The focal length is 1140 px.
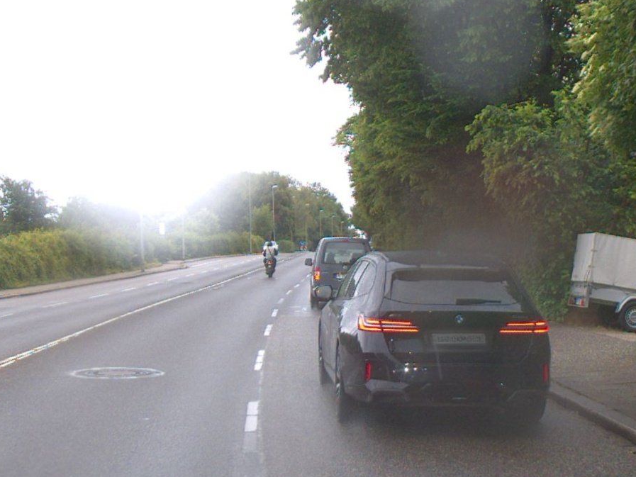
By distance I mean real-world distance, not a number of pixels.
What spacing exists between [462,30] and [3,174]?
4065 centimetres

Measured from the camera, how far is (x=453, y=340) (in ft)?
29.9

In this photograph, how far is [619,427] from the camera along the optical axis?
30.3 feet

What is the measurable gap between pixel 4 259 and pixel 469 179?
22.8 m

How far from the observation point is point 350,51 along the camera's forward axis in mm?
29870

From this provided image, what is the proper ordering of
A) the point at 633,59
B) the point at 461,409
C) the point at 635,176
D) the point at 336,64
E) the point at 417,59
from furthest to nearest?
the point at 336,64 → the point at 417,59 → the point at 635,176 → the point at 633,59 → the point at 461,409

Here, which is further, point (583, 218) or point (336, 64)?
point (336, 64)

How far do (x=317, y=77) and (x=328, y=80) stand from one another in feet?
1.22

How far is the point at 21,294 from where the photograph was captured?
4099cm

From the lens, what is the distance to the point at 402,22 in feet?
98.7

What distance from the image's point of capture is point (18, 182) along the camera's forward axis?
215 feet

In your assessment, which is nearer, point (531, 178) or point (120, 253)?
point (531, 178)

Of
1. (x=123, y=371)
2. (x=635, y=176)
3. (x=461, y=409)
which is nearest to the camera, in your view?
(x=461, y=409)

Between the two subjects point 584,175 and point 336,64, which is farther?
point 336,64

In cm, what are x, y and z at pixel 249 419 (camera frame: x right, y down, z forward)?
(-63, 159, 1057)

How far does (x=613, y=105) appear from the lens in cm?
1322

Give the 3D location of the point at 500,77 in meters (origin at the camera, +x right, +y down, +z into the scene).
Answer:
(4.46, -3.75, 27.93)

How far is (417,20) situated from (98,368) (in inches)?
627

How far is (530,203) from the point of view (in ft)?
74.6

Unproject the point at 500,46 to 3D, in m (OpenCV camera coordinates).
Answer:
(4.40, -4.41, 27.48)

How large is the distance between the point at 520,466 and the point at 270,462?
6.61ft

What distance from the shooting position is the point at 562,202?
72.1ft

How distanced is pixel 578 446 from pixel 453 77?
19.6 metres
